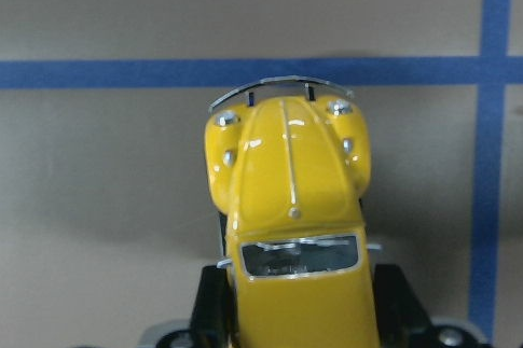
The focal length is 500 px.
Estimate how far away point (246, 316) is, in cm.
12.9
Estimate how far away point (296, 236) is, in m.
0.135
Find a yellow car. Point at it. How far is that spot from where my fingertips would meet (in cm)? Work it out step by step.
Where the fingertips would meet: at (299, 297), depth ≈ 16.0 cm
Yellow car: at (287, 156), depth ≈ 14.1 cm
Forward = object depth - fingertip depth = 14.1 - 16.0 = -1.9 cm
Right of the fingertips ≈ -0.5 cm
Down from the fingertips ≈ -4.7 cm
Distance = sqrt(forward^2 + right^2 + down^2) = sqrt((-1.9)^2 + (-0.5)^2 + (-4.7)^2) = 5.1 cm
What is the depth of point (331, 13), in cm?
17.7
